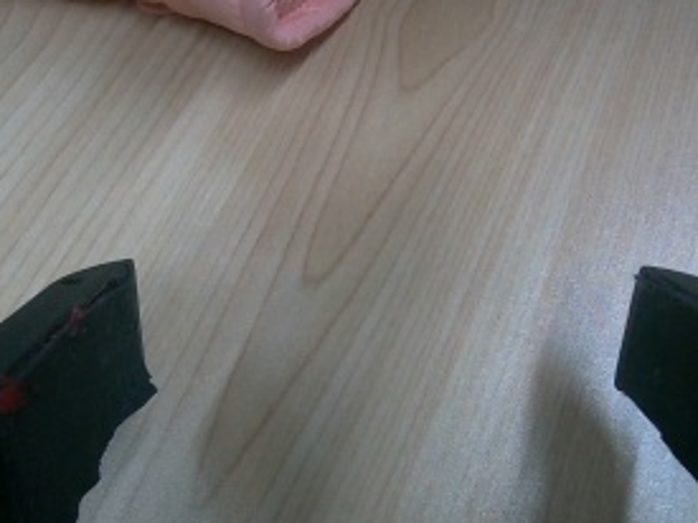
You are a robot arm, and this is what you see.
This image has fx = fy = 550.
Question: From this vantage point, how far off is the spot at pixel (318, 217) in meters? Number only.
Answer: 0.130

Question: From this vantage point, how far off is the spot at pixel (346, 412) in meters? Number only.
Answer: 0.110

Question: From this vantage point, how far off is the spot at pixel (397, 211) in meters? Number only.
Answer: 0.129

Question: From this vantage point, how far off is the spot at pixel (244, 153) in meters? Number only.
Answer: 0.140

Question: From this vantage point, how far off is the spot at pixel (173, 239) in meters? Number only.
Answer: 0.130

